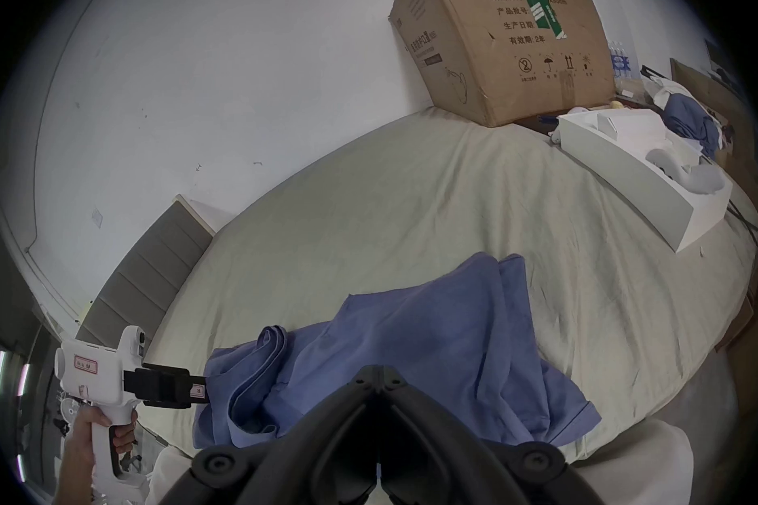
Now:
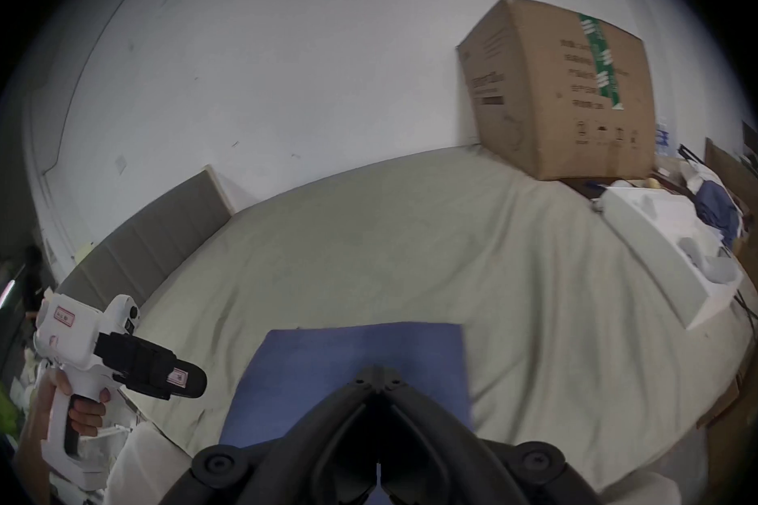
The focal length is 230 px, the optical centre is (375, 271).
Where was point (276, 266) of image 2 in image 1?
[252, 273]
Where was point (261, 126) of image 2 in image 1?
[219, 144]
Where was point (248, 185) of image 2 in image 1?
[221, 203]
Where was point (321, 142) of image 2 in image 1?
[278, 143]
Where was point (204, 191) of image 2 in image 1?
[181, 221]
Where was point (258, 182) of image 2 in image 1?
[230, 197]
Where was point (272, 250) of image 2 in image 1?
[248, 259]
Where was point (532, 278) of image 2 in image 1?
[482, 227]
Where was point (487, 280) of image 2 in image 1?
[434, 239]
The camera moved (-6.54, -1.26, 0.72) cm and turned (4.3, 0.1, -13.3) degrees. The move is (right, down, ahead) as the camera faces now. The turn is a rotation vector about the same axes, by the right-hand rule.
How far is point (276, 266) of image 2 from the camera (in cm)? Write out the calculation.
Match in image 1: (252, 273)
Lens distortion: too large to triangulate
Depth ≈ 47.0 cm
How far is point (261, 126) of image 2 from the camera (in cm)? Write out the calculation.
Match in image 1: (219, 144)
Lens distortion: too large to triangulate
Depth ≈ 98.3 cm
